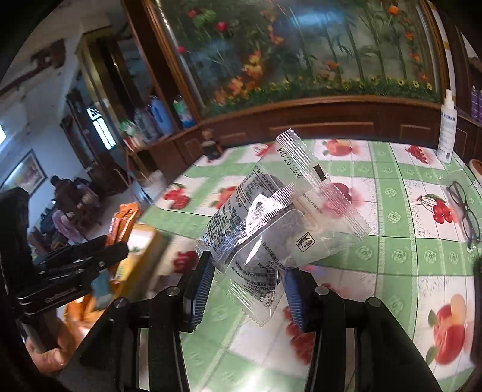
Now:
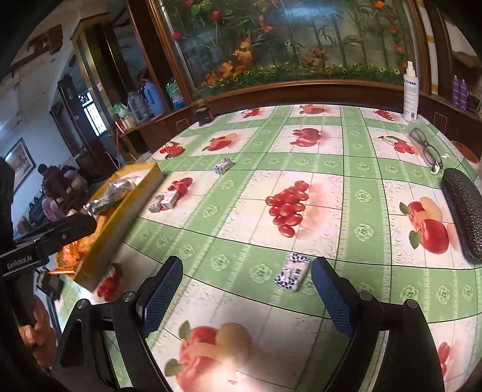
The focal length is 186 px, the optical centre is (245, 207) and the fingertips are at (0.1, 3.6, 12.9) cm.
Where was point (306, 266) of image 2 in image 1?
out of view
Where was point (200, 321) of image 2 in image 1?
out of view
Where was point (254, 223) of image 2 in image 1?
[270, 341]
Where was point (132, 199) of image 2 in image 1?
[136, 273]
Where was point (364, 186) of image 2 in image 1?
[397, 289]
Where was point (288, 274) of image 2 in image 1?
out of view
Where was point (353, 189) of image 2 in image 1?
[385, 296]
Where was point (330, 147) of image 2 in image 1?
[362, 221]
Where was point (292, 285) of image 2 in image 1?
out of view
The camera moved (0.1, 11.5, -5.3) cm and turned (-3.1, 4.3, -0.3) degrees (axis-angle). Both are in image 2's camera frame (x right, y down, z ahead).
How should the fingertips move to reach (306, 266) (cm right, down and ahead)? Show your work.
In image 1: out of view, so can't triangulate
Depth ≈ 15.2 cm
Right of the camera ≈ 5.3 cm
Down from the camera ≈ 5.1 cm
Offset = (right, down, depth) − fingertips = (5.3, 5.1, 15.2) − (0.1, 3.6, 12.9) = (5.2, 1.5, 2.3) cm
If I closed now, would that point be between the fingertips? no
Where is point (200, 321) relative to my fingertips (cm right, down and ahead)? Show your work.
In image 1: out of view, so can't triangulate
Depth ≈ 14.9 cm
Right of the camera ≈ -4.3 cm
Down from the camera ≈ 10.8 cm
Offset = (right, down, depth) − fingertips = (-4.3, 10.8, 14.9) − (0.1, 3.6, 12.9) = (-4.4, 7.2, 2.0) cm
If I closed now, would that point be between the fingertips? no
